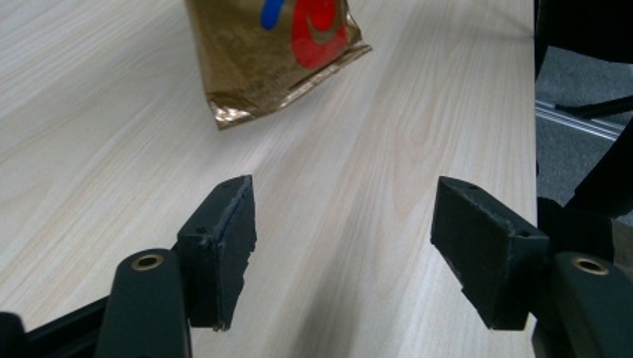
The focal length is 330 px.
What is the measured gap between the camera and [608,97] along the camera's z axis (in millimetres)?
1242

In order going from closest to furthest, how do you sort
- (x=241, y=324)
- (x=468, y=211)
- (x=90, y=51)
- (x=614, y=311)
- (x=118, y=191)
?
(x=614, y=311) < (x=468, y=211) < (x=241, y=324) < (x=118, y=191) < (x=90, y=51)

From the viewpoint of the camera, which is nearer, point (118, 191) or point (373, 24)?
point (118, 191)

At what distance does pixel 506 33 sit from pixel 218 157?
0.868ft

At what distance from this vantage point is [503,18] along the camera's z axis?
29.1 cm

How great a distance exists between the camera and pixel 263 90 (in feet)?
0.498

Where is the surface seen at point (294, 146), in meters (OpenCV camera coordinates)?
(-0.013, -0.019, 0.187)

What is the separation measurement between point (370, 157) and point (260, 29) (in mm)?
91

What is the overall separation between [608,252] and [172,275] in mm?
337

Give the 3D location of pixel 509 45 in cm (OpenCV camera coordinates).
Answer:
(16.0, -11.1, 26.6)

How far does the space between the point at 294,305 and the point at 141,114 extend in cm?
14.2

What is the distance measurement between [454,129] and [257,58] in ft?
0.436

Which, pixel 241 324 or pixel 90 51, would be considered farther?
pixel 90 51

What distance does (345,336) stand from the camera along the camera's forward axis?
0.133 m

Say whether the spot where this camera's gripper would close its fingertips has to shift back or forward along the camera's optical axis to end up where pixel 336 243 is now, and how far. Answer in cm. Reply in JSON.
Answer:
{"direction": "forward", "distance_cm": 4.2}

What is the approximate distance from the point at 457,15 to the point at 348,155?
19.8cm

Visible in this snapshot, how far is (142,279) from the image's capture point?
0.199ft

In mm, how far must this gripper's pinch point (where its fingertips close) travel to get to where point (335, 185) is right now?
61

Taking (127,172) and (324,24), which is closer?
(324,24)

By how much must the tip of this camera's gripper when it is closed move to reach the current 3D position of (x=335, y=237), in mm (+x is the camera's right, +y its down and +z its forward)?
(-1, 21, 44)

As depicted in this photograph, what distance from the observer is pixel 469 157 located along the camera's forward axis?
19.4 cm

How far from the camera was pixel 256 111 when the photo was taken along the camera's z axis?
156 mm

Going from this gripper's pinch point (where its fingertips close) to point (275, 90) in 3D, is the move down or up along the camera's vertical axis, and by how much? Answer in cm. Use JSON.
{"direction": "up", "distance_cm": 5.0}

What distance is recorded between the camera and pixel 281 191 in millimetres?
169

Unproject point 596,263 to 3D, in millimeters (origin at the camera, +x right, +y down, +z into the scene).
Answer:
(56, 17, 64)

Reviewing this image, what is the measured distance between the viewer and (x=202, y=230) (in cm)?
7.0

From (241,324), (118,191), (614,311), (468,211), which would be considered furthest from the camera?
(118,191)
